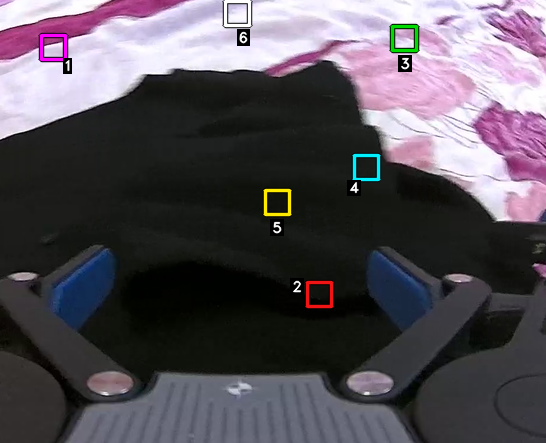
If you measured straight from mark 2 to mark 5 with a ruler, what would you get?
5.9 cm
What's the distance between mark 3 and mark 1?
38.1 cm
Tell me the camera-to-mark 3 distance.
39.5 cm
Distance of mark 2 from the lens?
19.5 cm
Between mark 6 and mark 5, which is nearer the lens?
Mark 5
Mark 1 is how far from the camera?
42.3 cm
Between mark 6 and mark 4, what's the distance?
29.6 cm
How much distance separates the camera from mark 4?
24.7 cm
